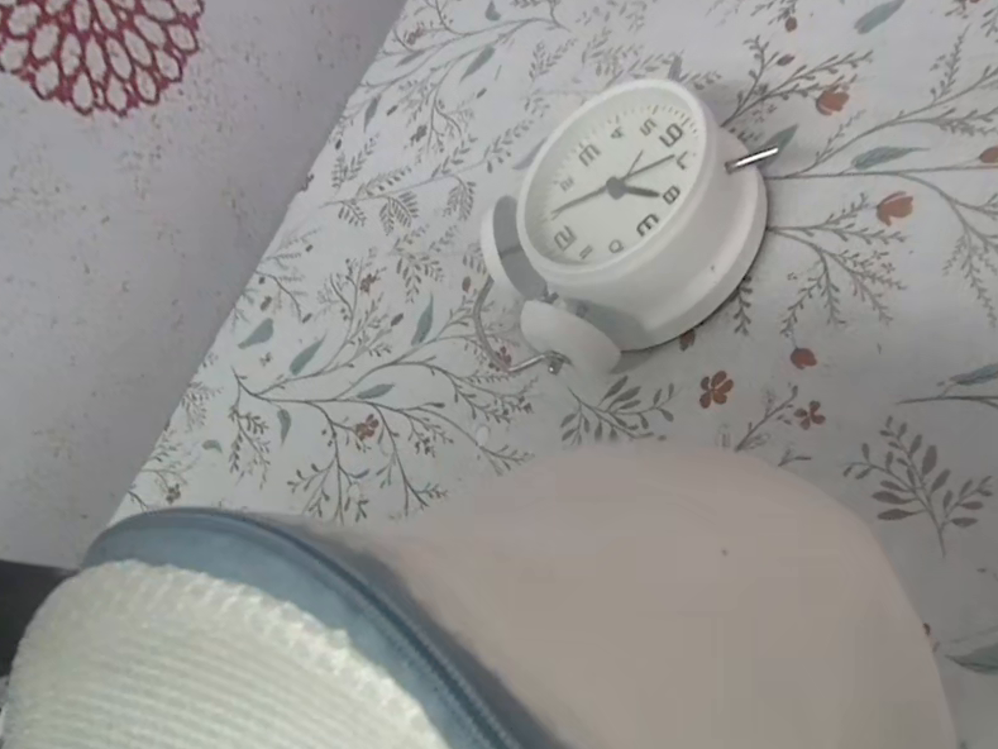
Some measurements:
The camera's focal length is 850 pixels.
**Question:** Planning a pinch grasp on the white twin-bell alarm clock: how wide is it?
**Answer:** Maybe 120 mm.

